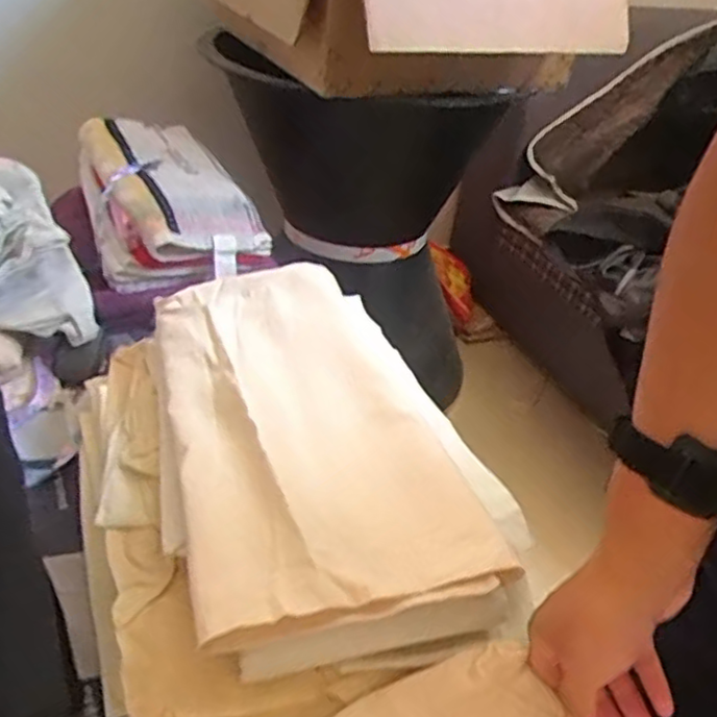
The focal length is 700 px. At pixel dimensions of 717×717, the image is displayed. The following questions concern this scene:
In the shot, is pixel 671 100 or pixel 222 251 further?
pixel 671 100

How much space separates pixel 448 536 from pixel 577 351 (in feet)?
5.24

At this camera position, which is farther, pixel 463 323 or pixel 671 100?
pixel 463 323

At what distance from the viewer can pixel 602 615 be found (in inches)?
15.23

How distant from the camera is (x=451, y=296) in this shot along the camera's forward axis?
172.7cm

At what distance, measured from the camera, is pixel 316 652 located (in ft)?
1.50

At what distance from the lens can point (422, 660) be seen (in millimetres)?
484

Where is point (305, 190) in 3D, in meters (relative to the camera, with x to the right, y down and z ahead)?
(-0.104, -0.333, 1.392)

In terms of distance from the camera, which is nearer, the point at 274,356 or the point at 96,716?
the point at 96,716

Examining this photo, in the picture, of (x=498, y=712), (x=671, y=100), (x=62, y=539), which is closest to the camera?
(x=498, y=712)

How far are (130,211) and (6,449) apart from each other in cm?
36.7

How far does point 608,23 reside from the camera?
102.2 centimetres

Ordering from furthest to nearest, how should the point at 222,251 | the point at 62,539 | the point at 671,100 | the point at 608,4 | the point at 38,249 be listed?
the point at 671,100 → the point at 608,4 → the point at 222,251 → the point at 38,249 → the point at 62,539

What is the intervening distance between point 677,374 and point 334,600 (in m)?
0.24

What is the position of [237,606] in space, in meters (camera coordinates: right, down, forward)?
(-0.076, 0.154, 0.438)

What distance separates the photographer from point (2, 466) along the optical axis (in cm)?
53.4

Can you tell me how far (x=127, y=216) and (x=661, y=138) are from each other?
125.5 cm

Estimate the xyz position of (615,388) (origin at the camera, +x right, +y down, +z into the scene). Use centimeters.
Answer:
(73.6, 8.5, 201.6)

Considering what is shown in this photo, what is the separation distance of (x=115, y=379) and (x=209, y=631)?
30.6 centimetres

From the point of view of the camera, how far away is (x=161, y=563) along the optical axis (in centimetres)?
52.0

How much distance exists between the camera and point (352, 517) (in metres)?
0.51

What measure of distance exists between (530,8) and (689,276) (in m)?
0.79

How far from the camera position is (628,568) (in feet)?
1.23
